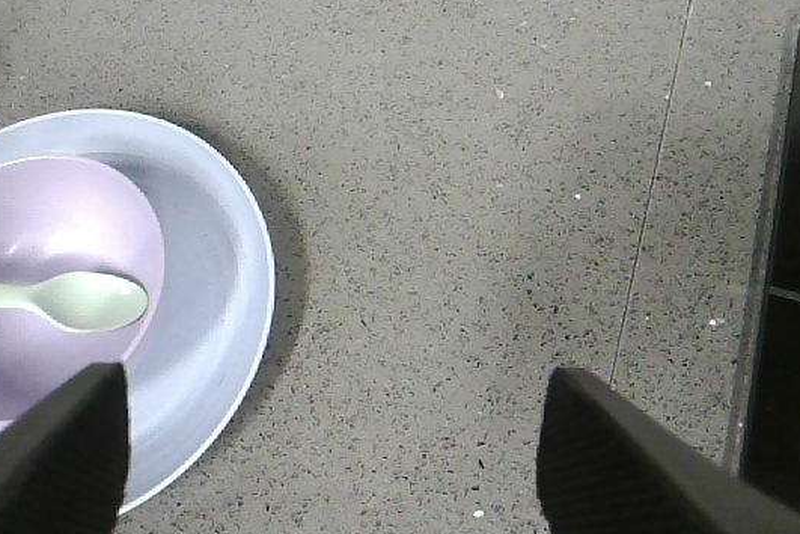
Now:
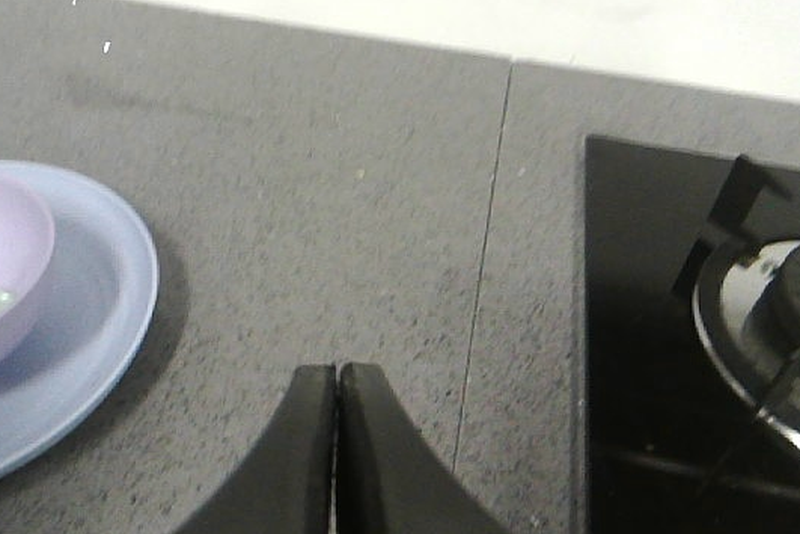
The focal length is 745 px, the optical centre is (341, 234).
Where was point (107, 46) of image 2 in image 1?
out of view
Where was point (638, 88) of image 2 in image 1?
out of view
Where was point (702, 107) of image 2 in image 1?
out of view
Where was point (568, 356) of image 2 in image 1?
[735, 366]
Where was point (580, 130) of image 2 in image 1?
[793, 14]
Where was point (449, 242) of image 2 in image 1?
[604, 196]
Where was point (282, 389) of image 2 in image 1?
[407, 395]
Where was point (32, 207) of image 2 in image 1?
[137, 198]
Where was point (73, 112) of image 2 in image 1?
[171, 1]
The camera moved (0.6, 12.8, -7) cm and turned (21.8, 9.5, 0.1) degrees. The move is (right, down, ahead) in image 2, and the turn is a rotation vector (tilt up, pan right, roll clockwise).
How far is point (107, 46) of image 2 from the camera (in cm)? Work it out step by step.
Match in image 1: out of view, so can't triangulate
Depth ≈ 63.7 cm
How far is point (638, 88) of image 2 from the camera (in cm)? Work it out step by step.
Match in image 1: out of view, so can't triangulate
Depth ≈ 61.5 cm
